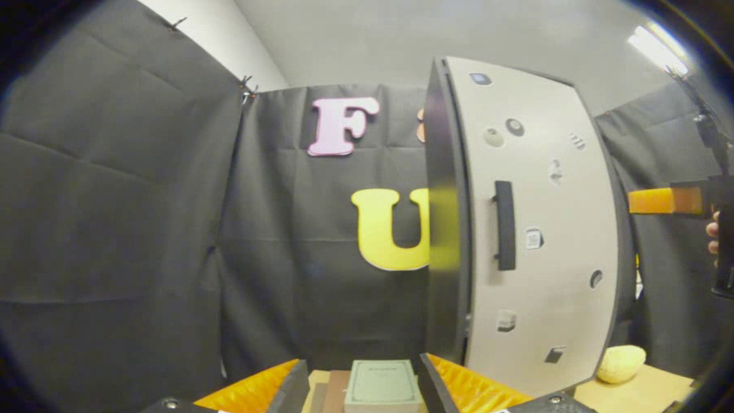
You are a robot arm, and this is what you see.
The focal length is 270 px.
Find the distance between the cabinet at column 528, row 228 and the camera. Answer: approx. 0.392 m
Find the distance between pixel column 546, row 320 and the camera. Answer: approx. 0.352 m
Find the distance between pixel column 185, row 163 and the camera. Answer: approx. 0.743 m
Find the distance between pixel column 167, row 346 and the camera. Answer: approx. 0.518 m
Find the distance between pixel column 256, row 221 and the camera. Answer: approx. 0.931 m
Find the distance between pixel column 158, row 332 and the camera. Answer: approx. 0.503 m
